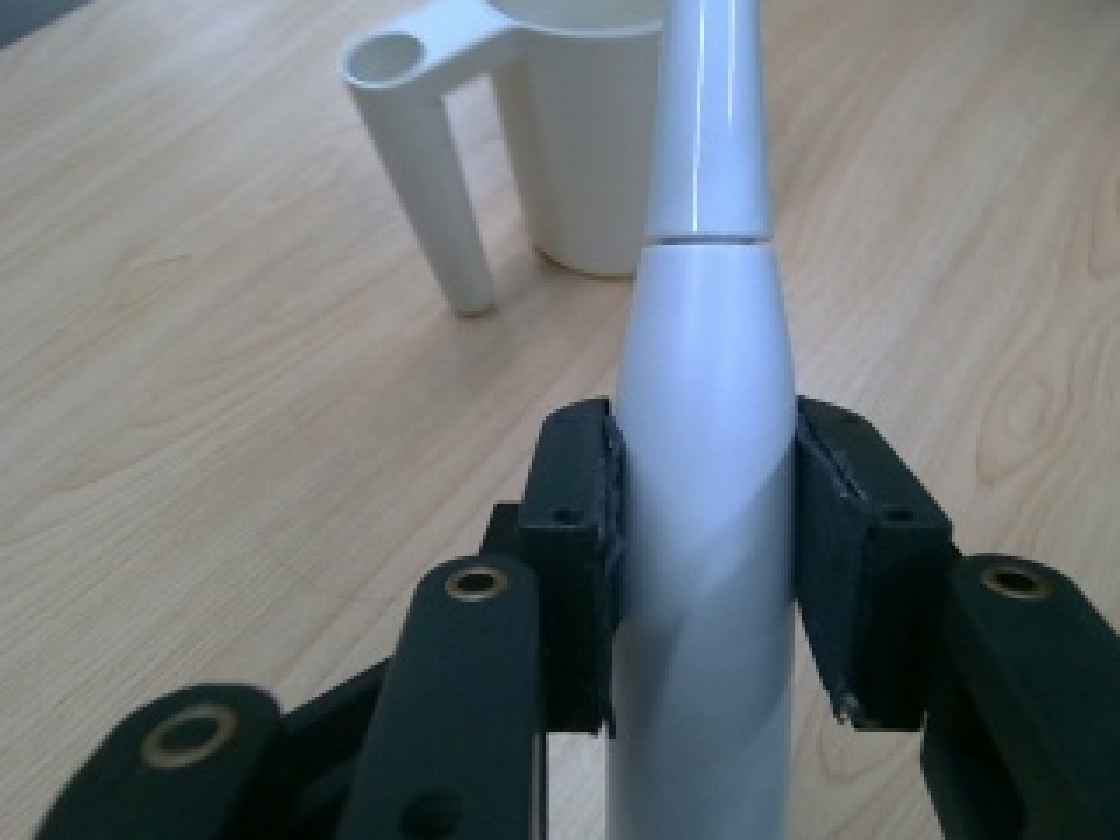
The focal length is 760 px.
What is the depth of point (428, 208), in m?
0.217
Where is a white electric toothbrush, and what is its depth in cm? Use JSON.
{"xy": [698, 754], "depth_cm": 9.4}
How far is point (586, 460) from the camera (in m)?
0.088
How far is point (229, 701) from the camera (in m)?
0.060
